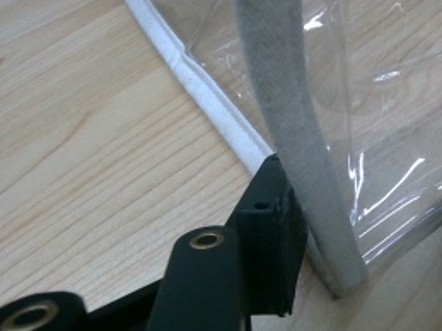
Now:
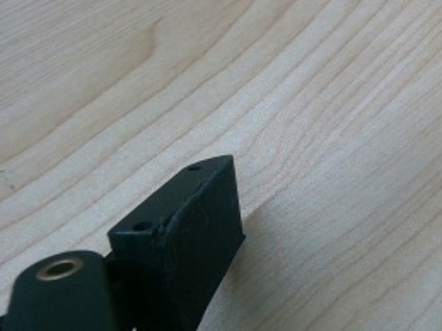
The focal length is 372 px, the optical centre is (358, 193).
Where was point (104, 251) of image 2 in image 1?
on the gripper
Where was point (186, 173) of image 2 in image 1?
on the gripper
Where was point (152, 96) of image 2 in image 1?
out of view
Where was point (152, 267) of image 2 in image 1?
on the gripper
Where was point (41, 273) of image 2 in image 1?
on the gripper
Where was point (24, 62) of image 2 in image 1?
out of view
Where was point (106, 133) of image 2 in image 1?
out of view
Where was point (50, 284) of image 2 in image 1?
on the gripper
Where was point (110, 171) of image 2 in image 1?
out of view
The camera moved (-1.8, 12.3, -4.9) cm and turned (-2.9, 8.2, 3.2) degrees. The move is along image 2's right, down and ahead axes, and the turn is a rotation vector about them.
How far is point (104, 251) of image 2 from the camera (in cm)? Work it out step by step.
Match in image 1: it moves with the camera, so can't triangulate
Depth by eye ≈ 10.1 cm
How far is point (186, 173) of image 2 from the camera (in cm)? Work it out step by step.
Match in image 1: it moves with the camera, so can't triangulate
Depth by eye ≈ 8.3 cm
